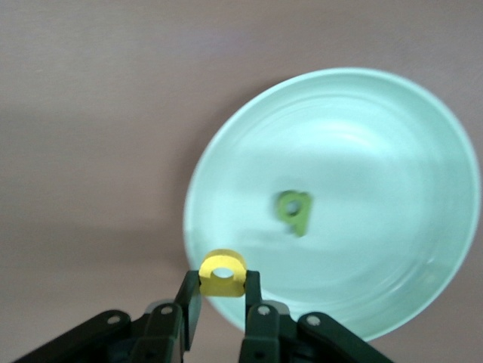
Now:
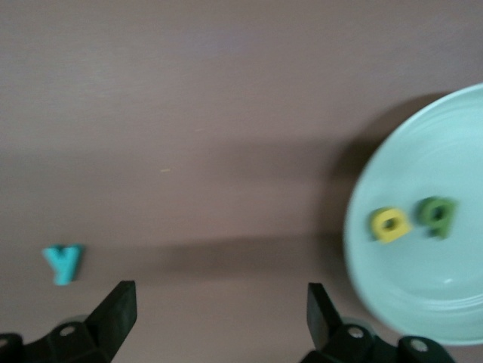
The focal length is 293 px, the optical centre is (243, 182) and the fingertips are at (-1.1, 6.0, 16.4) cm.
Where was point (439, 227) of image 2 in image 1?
[295, 223]
